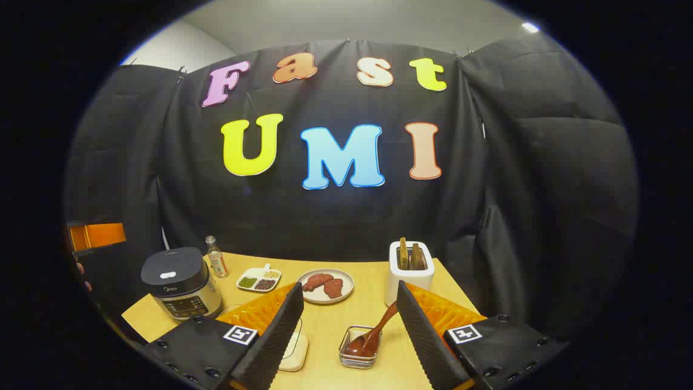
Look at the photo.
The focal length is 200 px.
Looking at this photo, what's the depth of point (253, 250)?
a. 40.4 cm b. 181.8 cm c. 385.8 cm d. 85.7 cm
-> d
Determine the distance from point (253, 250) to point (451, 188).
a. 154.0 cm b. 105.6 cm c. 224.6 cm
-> b
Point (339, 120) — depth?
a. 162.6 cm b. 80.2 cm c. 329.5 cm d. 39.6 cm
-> b
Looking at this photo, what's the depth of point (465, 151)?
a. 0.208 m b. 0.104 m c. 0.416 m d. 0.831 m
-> d
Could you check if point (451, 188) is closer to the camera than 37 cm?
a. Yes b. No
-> b
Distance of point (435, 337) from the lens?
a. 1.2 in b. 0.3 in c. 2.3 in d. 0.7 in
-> c
